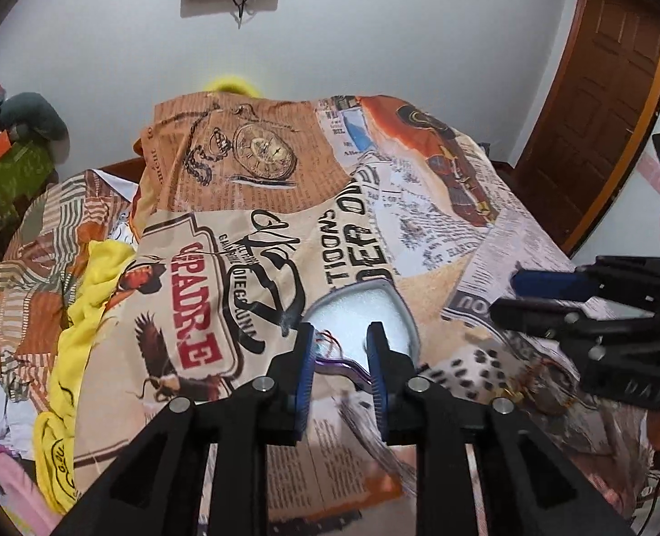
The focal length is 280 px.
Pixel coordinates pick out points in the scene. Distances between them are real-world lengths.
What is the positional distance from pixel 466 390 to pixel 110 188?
35.03 inches

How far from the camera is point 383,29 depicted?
929 mm

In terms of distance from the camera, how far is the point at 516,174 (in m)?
1.756

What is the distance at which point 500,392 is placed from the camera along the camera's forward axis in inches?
7.00

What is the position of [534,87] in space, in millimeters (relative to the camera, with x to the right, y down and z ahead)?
(1452, -1297, 1270)

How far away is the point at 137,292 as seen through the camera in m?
0.228

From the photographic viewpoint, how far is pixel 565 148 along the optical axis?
1.244 m

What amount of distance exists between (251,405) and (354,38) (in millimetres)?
1406

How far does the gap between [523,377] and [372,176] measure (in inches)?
12.88

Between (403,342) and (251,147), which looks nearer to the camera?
(403,342)

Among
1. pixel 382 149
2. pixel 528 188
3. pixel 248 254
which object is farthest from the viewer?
pixel 528 188

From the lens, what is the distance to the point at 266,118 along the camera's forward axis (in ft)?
1.730

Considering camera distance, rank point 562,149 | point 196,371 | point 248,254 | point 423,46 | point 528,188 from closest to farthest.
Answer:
point 196,371 < point 248,254 < point 423,46 < point 562,149 < point 528,188

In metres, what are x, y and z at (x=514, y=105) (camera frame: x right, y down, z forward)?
(1.292, -1.147, 1.394)

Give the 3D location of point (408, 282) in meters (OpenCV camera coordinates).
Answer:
(0.084, 0.016, 0.288)

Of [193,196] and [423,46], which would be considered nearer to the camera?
[193,196]

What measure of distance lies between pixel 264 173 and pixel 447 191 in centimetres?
31.5

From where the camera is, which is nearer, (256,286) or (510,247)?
(256,286)

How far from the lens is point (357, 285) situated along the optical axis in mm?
248

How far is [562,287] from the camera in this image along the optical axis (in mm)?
120

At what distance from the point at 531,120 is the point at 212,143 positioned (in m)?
2.189

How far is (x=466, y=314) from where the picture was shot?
235 mm

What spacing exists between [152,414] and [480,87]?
1.960 meters
